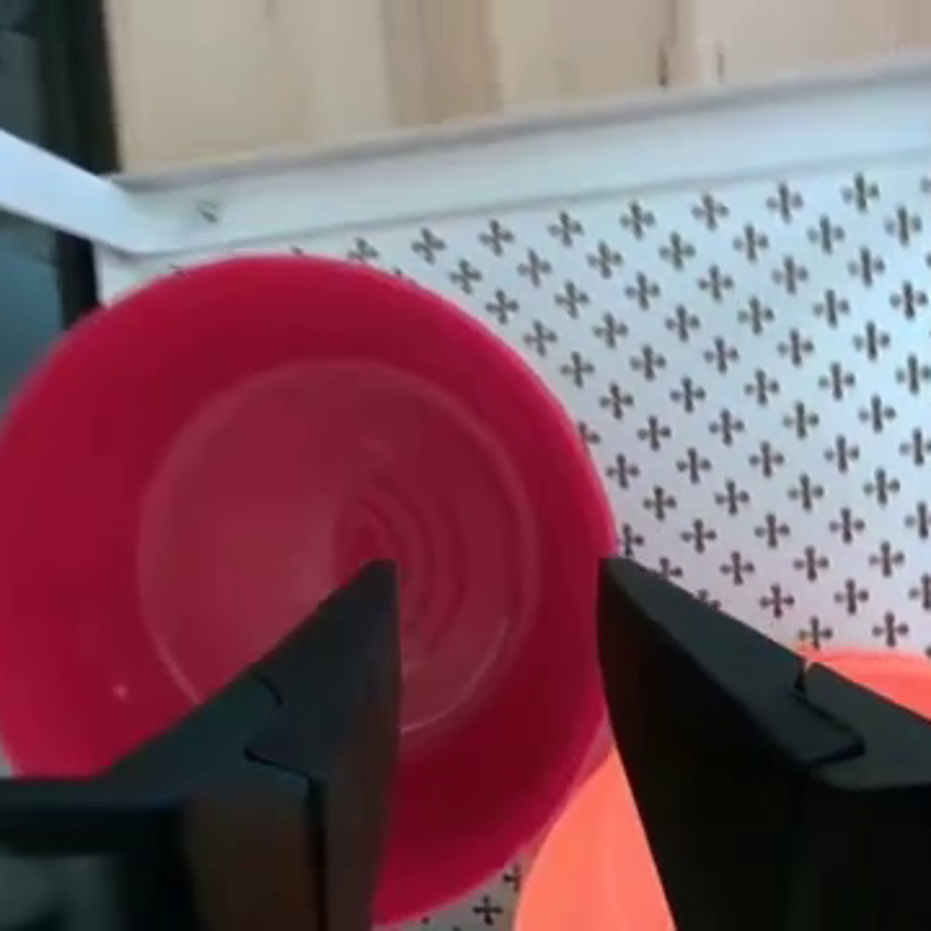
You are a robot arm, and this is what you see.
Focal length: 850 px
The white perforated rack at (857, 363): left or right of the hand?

Right.

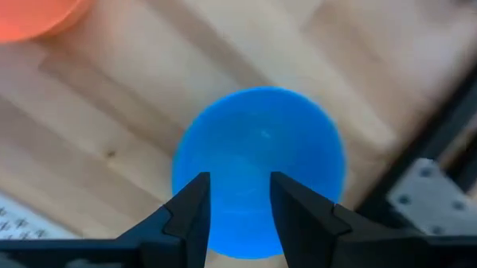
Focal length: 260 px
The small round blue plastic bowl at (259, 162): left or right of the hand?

Right.

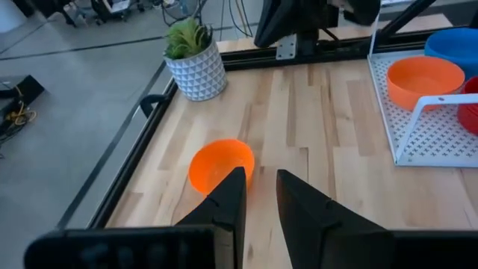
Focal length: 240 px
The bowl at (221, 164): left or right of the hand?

Left.

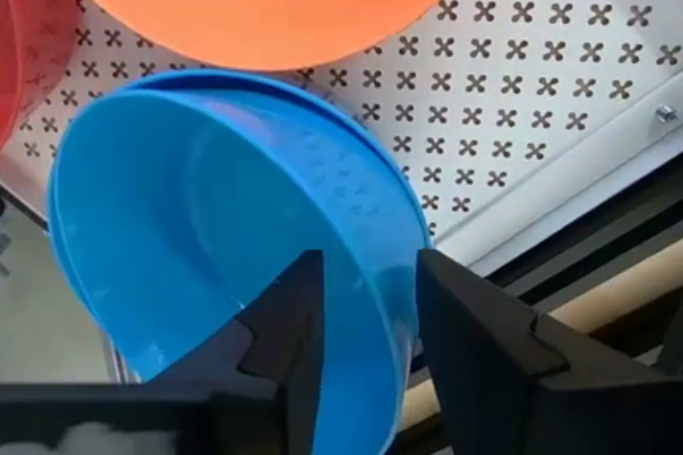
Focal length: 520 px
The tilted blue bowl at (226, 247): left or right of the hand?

Left.

